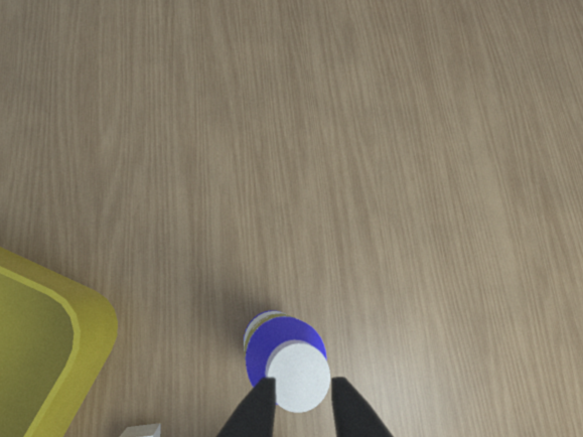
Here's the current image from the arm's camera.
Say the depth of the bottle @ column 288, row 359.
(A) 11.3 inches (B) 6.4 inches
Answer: B
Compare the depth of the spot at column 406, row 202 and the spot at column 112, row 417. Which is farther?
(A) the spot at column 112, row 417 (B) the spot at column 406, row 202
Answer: B
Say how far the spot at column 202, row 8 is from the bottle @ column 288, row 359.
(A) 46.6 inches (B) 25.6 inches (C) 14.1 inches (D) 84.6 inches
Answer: C
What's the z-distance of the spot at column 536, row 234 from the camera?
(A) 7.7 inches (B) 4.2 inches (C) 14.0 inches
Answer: C
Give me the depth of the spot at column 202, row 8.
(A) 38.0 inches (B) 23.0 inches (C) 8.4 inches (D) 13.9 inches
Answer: D
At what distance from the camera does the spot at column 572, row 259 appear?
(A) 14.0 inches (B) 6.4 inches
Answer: A
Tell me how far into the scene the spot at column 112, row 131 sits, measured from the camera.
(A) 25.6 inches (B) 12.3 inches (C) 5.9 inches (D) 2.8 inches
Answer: B
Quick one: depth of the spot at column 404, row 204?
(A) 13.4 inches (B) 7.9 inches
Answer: A
